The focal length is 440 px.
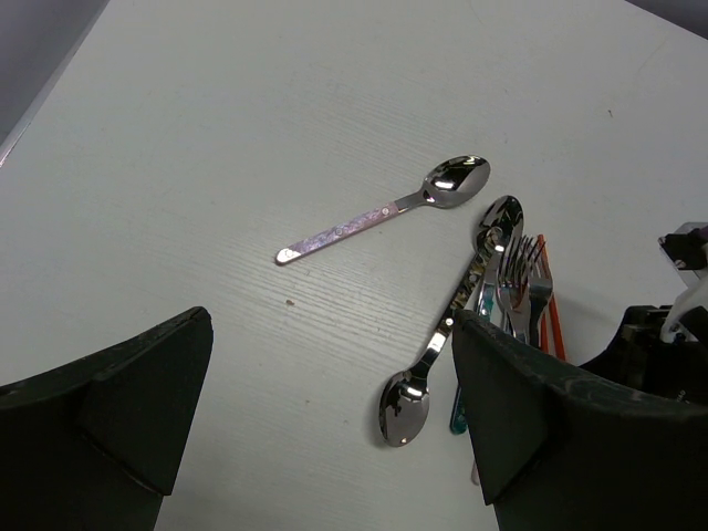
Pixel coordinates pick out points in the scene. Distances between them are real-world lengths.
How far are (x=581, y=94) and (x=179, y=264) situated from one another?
0.448 metres

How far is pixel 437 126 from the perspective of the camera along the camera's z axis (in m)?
0.422

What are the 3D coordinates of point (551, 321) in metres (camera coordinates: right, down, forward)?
(0.187, 0.047, 0.393)

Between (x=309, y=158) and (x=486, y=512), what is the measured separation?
33.0 cm

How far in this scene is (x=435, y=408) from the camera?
355 millimetres

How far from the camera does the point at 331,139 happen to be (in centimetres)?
39.7

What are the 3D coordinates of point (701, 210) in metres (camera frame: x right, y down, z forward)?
(0.381, -0.063, 0.459)

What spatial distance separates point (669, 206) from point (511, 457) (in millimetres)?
483

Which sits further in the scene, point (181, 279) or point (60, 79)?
point (60, 79)

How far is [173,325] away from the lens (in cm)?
12.2

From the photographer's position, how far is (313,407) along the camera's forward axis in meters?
0.338

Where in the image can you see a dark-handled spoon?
[448,321]

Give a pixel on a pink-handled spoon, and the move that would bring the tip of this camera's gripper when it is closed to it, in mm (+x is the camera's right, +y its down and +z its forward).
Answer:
(382, 211), offset (37, -67, 231)

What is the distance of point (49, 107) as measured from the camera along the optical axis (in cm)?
35.8

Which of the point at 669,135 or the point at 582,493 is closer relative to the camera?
the point at 582,493

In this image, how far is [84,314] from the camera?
324 mm

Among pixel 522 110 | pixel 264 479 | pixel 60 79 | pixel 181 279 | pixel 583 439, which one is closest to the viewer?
pixel 583 439

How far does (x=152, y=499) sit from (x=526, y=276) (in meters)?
0.351

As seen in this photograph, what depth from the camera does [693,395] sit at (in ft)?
0.676
